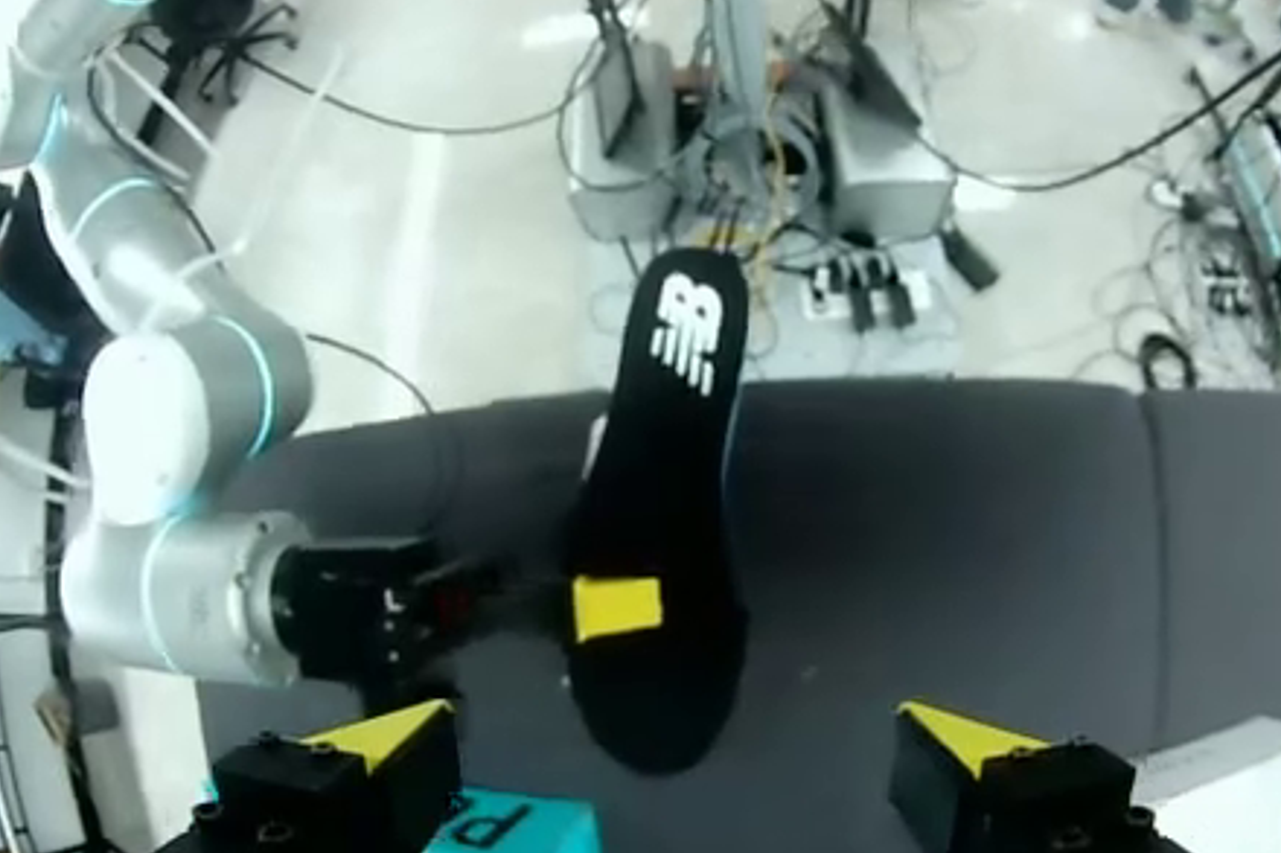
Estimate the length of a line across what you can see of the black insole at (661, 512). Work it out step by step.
Real size ≈ 6.9 cm
Endpoints: (574, 512), (723, 512)
Apparent size = 723 - 574 = 149 px
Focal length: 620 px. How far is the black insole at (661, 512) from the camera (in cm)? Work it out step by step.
Depth = focal length · real size / apparent size = 620 · 6.9 / 149 = 28.7 cm
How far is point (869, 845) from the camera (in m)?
0.49
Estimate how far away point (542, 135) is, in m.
1.53
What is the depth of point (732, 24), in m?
0.75
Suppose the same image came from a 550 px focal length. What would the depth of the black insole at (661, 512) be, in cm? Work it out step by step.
Depth = focal length · real size / apparent size = 550 · 6.9 / 149 = 25.5 cm
